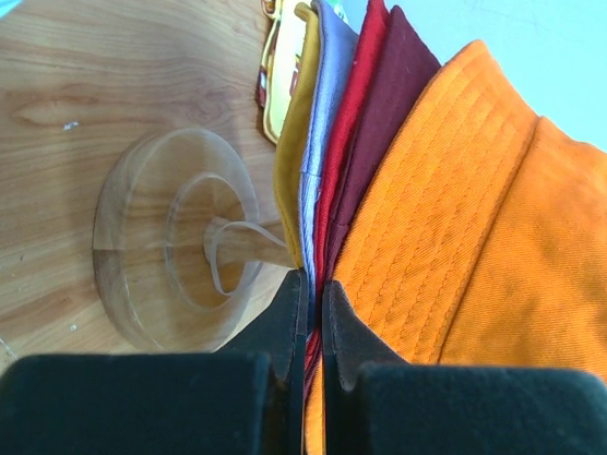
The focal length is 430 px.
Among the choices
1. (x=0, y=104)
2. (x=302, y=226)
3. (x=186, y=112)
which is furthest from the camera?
(x=186, y=112)

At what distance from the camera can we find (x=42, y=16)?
8.07 inches

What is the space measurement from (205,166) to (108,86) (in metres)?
0.075

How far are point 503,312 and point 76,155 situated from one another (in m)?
0.215

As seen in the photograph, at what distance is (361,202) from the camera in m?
0.144

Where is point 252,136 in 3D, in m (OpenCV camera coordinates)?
(-0.047, -0.084, 0.397)

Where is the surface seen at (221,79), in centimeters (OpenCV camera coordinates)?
(-6.7, -12.0, 34.8)

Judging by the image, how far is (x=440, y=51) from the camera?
67.4 cm

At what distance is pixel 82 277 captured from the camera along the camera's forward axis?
226 mm

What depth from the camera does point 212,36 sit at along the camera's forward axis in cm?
33.6

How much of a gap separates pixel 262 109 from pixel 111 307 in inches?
9.69

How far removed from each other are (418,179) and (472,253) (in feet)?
0.121

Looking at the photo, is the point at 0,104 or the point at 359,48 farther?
the point at 0,104

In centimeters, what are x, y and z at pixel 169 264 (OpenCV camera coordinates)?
(-7.8, 2.2, 25.2)

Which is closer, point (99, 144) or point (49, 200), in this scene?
point (49, 200)

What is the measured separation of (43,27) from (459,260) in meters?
0.217

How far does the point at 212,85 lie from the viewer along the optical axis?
1.102 feet

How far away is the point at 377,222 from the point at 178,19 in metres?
0.236

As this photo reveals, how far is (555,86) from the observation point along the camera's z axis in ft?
2.055

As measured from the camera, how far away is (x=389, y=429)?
3.1 centimetres

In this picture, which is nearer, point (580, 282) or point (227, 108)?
point (580, 282)

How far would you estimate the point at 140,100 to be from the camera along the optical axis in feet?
0.866

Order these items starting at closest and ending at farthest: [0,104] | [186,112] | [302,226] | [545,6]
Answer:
[302,226], [0,104], [186,112], [545,6]
